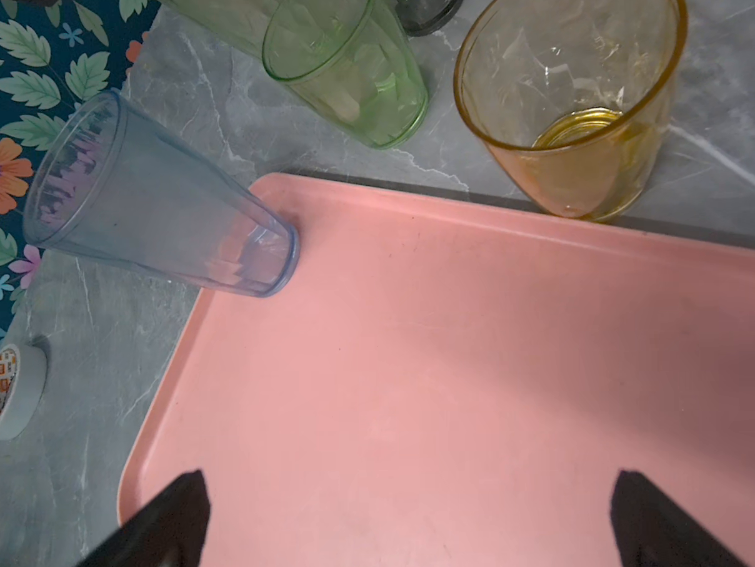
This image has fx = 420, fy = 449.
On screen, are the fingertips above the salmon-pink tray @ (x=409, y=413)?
no

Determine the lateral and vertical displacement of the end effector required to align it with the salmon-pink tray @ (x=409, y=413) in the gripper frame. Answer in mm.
right: 5 mm, down: 93 mm

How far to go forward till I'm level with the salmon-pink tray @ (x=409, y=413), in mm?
110 mm

